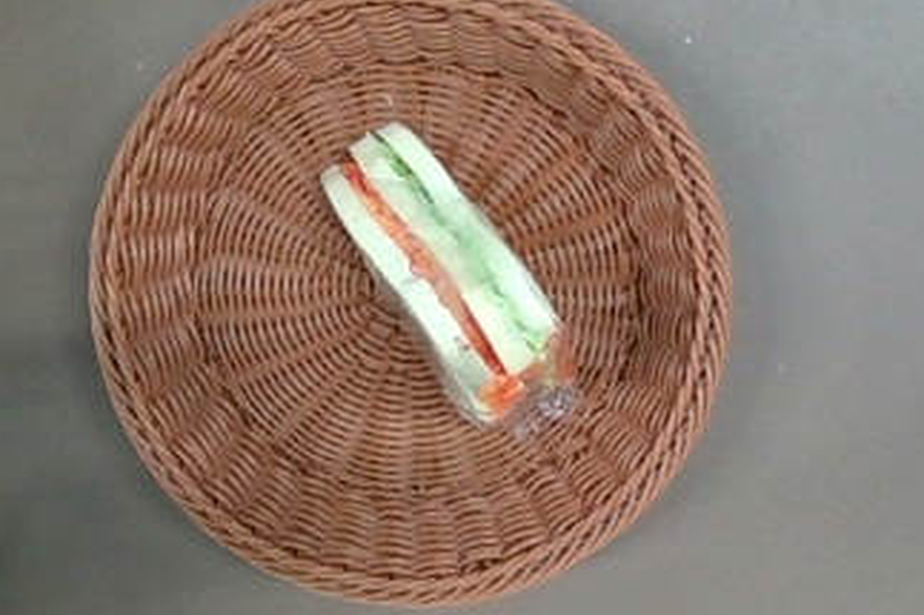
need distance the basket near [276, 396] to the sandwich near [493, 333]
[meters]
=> approx 0.143 meters
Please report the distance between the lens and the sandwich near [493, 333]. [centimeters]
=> It's 46.8 centimeters away.
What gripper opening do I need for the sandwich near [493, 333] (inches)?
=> I'd estimate 2.0 inches.
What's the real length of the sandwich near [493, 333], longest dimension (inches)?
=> I make the sandwich near [493, 333] about 6.4 inches.
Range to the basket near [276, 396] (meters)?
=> 0.557 meters.
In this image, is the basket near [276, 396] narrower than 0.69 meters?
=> yes
